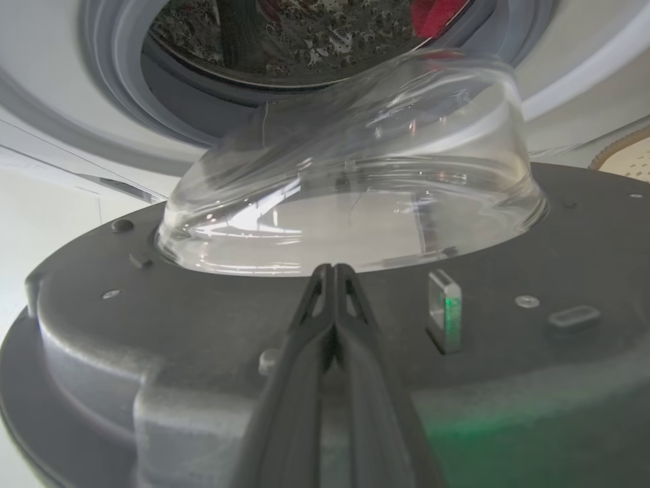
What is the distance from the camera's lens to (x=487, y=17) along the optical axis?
318mm

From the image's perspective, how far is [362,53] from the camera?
0.370 m

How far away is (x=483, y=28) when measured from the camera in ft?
1.054

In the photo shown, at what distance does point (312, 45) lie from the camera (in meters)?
0.359

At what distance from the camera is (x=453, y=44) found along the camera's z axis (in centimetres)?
34.5

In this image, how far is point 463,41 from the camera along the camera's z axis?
1.115 feet
